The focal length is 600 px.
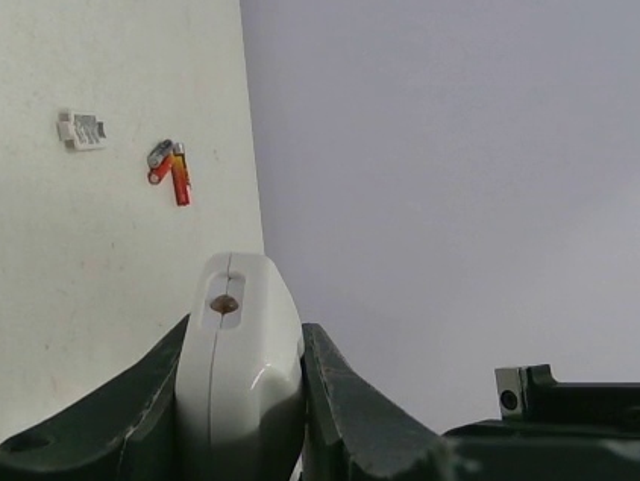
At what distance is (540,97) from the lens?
81.2 cm

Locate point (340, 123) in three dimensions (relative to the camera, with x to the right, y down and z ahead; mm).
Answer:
(28, -164, 852)

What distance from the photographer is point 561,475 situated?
0.106ft

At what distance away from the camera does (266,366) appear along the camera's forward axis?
0.315ft

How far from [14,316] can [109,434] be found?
240 mm

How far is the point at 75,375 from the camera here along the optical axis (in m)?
0.33

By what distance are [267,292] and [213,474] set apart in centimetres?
3.5

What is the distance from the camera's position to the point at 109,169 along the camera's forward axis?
15.73 inches

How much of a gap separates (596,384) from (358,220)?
0.67 metres

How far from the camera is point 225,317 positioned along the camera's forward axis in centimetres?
10.5

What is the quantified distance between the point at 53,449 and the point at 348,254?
77.7 centimetres

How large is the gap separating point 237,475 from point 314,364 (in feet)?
0.08

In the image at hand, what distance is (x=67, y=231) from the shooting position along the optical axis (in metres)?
0.34

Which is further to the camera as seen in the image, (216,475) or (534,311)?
(534,311)

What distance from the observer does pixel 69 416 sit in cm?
8.3

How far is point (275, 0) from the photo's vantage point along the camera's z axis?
0.88 metres

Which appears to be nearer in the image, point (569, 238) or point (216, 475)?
point (216, 475)

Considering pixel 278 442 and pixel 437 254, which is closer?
pixel 278 442

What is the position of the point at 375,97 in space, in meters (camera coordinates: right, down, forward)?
(0.076, -0.198, 0.846)

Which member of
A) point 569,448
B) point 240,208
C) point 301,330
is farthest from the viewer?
point 240,208

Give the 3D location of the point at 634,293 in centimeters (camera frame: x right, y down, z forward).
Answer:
(39.7, 6.8, 78.0)

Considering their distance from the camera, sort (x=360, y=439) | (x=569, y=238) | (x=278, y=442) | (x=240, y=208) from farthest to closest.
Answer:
(x=569, y=238) → (x=240, y=208) → (x=278, y=442) → (x=360, y=439)

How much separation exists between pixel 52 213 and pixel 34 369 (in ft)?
0.29
